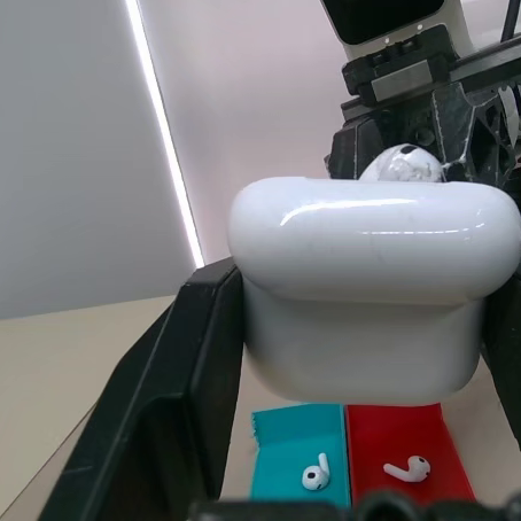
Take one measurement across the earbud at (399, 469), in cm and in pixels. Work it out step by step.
True size: about 2.9 cm
Edge pixels: (383, 469), (429, 469)
Size in pixels = 429 - 383 = 46 px
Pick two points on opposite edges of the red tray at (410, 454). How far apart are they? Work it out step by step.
True size: about 7.3 cm
Edge pixels: (349, 456), (457, 454)
Size in pixels = sqrt((457 - 349)^2 + (456 - 454)^2) = 108 px
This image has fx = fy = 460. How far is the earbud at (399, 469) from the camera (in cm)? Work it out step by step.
Depth = focal length * true size / size in pixels = 460 * 2.9 / 46 = 29.0 cm
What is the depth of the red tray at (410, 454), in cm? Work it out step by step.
Depth = focal length * true size / size in pixels = 460 * 7.3 / 108 = 31.1 cm
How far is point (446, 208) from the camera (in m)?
0.076
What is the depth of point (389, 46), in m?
0.160
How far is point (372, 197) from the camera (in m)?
0.078
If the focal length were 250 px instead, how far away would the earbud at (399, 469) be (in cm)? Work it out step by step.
Depth = focal length * true size / size in pixels = 250 * 2.9 / 46 = 15.8 cm
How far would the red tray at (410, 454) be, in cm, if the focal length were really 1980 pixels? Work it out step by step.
Depth = focal length * true size / size in pixels = 1980 * 7.3 / 108 = 133.8 cm
